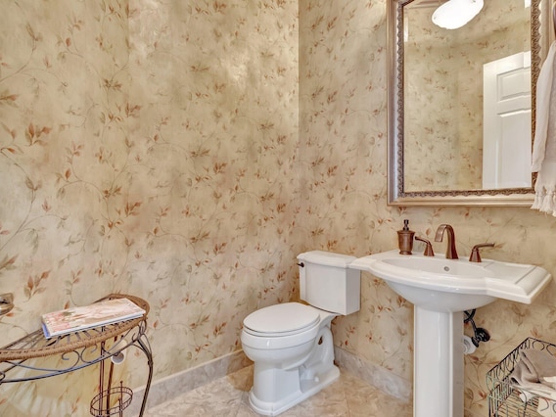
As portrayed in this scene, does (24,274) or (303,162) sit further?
(303,162)

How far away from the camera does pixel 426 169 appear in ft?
5.05

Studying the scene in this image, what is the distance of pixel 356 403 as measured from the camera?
5.31ft

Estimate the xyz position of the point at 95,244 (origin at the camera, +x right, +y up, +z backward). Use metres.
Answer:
(-0.84, -0.16, -1.37)

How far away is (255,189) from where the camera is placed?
6.57 feet

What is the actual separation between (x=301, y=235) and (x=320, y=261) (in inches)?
16.9

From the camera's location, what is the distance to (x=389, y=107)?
1.63 meters

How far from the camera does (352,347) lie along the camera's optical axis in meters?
1.90

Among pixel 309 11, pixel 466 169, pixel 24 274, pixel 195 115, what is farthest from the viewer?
pixel 309 11

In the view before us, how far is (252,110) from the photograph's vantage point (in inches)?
77.8

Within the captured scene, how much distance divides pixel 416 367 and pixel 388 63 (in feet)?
5.00

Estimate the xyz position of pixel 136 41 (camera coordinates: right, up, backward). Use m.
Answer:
(-0.72, 0.85, -1.52)

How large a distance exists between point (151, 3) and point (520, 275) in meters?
2.06

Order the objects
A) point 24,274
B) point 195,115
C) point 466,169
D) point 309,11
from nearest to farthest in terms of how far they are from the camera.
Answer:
point 24,274
point 466,169
point 195,115
point 309,11

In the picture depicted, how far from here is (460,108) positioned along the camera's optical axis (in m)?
1.41

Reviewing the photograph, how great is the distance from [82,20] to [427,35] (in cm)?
163

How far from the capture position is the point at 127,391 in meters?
1.52

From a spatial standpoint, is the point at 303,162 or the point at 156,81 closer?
the point at 156,81

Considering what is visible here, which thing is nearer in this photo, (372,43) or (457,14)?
(457,14)

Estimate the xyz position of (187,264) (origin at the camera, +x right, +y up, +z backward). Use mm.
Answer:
(-519, -323, -1709)

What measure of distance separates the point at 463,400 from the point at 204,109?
196 cm

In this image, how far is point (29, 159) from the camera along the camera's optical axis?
3.75 feet

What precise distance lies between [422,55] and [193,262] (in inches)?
66.2
